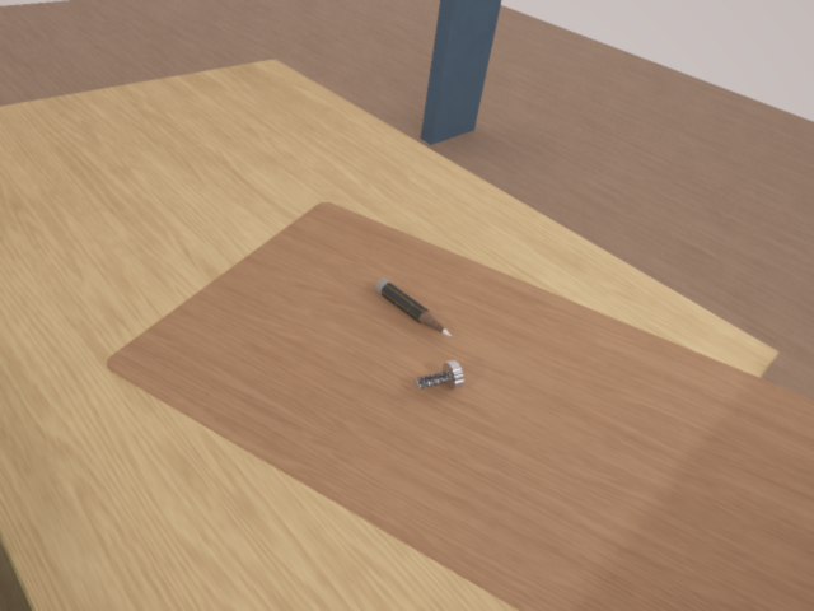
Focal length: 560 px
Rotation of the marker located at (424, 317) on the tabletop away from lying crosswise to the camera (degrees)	43 deg
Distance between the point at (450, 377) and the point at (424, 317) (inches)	3.5 inches
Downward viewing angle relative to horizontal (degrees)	42 deg
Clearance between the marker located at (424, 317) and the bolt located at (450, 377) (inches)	1.8 inches
